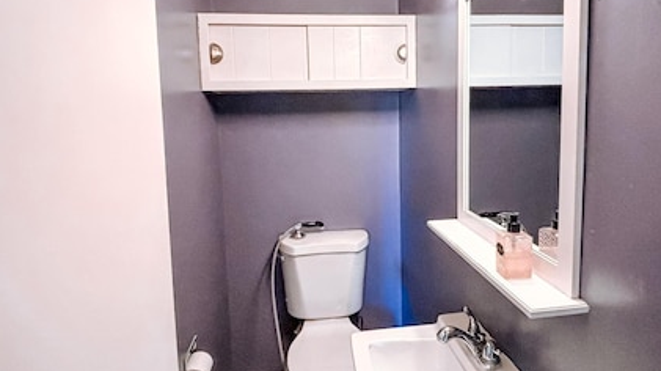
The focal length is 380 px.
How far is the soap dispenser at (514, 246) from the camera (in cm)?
85.4
